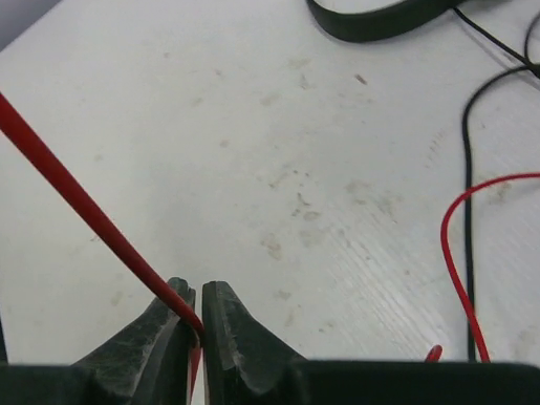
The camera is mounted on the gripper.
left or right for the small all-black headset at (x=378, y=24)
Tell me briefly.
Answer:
The lateral correction needed for the small all-black headset at (x=378, y=24) is to the right.
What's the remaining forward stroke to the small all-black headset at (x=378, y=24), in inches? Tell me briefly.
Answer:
To be level with the small all-black headset at (x=378, y=24), the gripper must still advance 9.3in.
